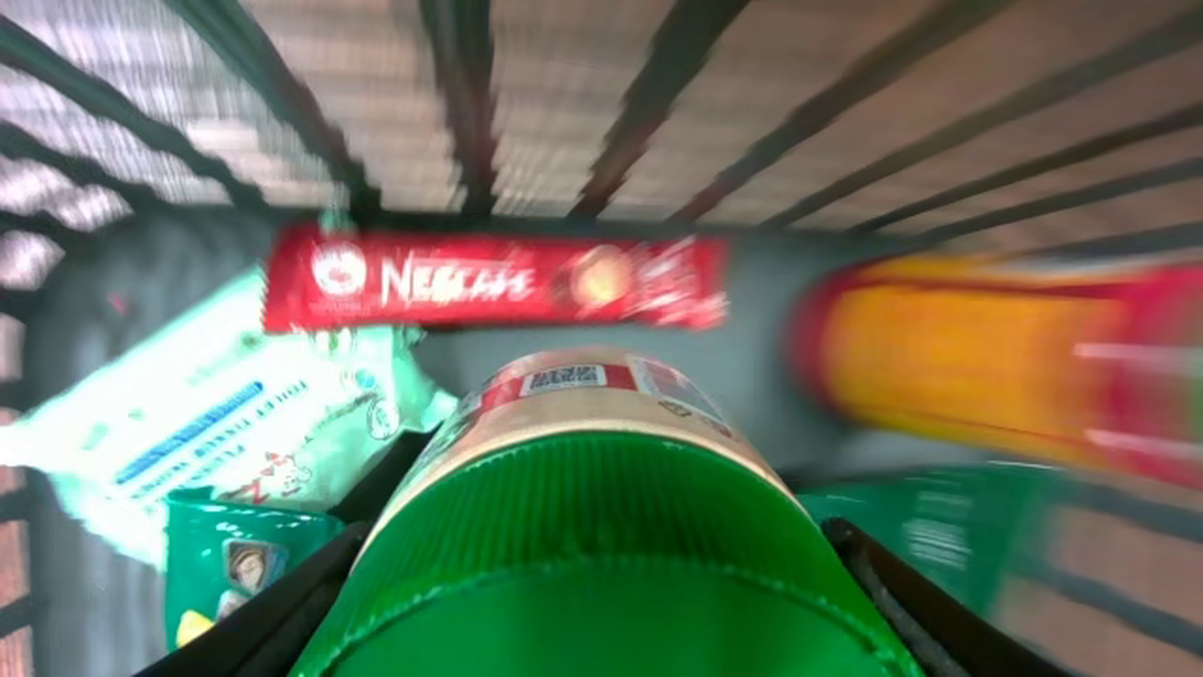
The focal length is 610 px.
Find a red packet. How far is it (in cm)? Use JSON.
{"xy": [373, 279], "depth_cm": 18.1}
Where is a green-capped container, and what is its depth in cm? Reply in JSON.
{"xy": [598, 553], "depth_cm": 5.9}
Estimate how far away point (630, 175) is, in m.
0.166
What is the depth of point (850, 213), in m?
0.203
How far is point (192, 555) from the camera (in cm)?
17.9
